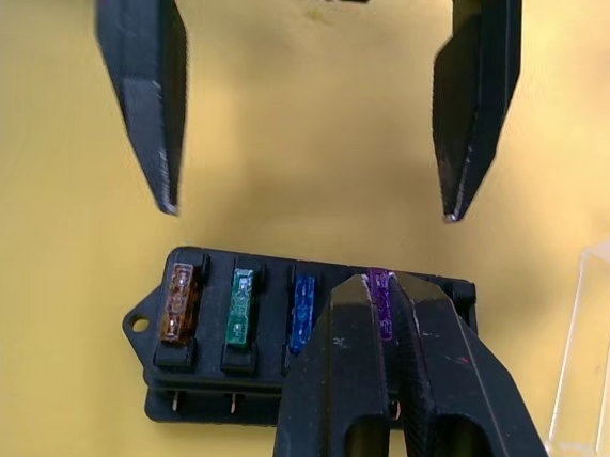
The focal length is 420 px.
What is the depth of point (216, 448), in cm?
12.5
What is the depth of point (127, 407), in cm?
12.2
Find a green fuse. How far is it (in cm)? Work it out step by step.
Location: (243, 277)
Endpoints: (235, 347), (243, 269)
Apparent span = sqrt((243 - 235)^2 + (347 - 269)^2) = 78 px
Physical span: about 2.2 cm
Depth = focal length * physical span / apparent span = 420 * 2.2 / 78 = 11.8 cm
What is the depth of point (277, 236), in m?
0.15
